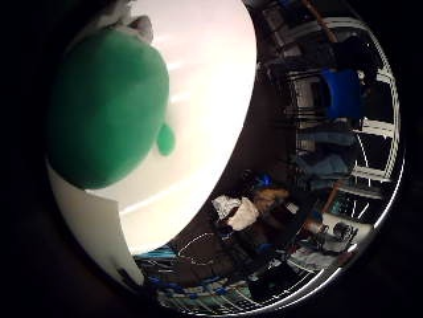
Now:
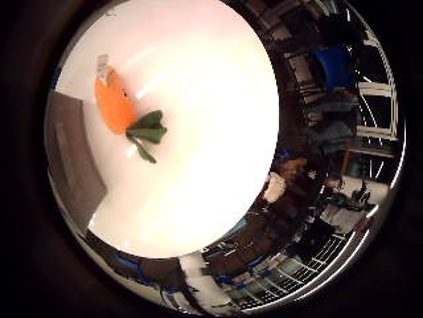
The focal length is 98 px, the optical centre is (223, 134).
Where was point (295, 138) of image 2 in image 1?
[281, 165]
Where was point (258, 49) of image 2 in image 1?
[236, 14]
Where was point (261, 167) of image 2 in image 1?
[172, 200]
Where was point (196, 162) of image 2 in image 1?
out of view
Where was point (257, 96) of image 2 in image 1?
[198, 49]
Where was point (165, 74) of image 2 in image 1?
out of view
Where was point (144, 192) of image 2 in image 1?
out of view
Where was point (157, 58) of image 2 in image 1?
out of view
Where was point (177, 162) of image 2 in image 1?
out of view
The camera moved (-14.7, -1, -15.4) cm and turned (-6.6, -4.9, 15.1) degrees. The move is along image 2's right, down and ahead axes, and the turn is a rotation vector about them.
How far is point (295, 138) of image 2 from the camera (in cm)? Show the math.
Match in image 1: (281, 165)
Lens distortion: too large to triangulate
Depth by eye ~ 171.1 cm
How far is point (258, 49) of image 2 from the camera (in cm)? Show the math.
Match in image 1: (236, 14)
Lens distortion: too large to triangulate
Depth by eye ~ 24.4 cm
